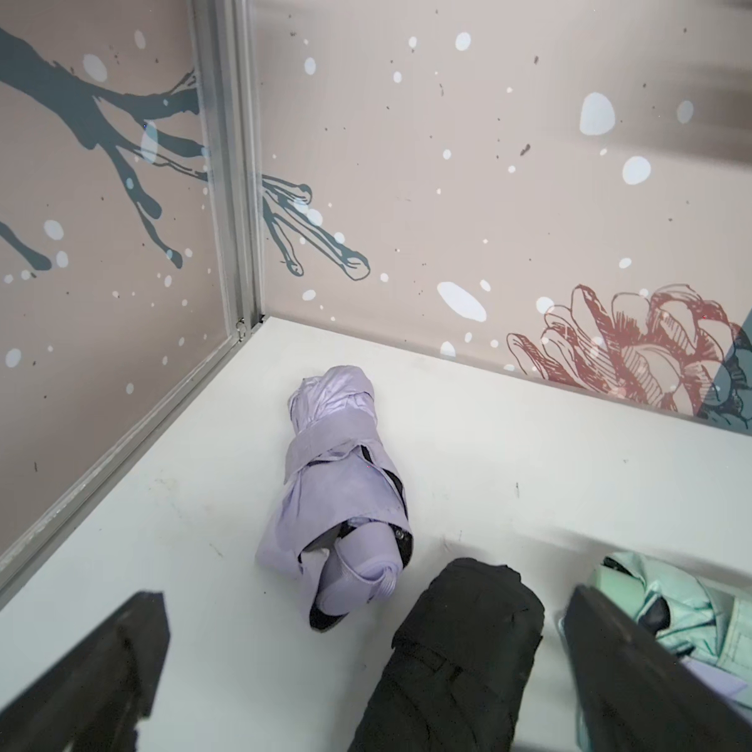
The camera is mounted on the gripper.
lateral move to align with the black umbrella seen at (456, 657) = Right: 4.4 cm.
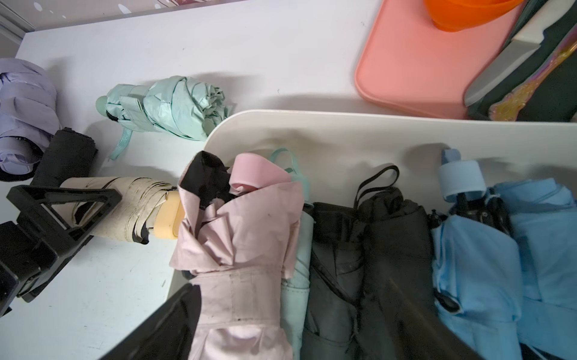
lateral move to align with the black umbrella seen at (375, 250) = Right: 7.0 cm.
